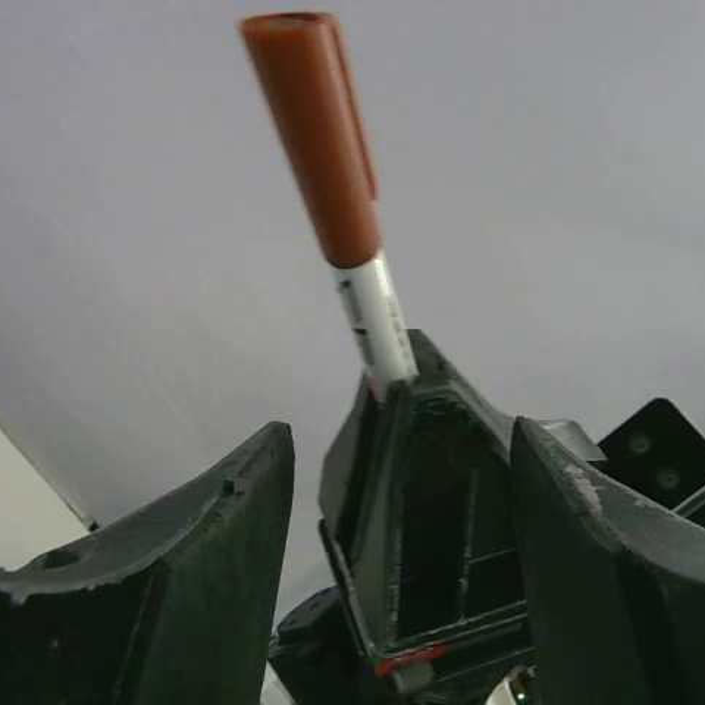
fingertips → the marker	9cm
